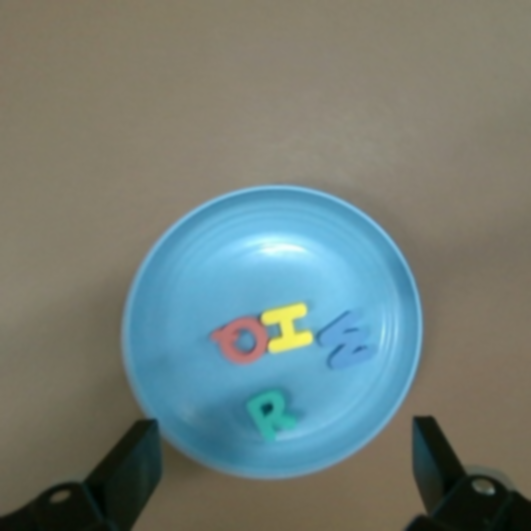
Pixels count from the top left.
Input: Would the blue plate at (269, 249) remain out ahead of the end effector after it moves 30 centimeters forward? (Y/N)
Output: N
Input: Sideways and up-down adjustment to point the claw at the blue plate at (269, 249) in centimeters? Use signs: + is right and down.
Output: [-2.0, -5.6]
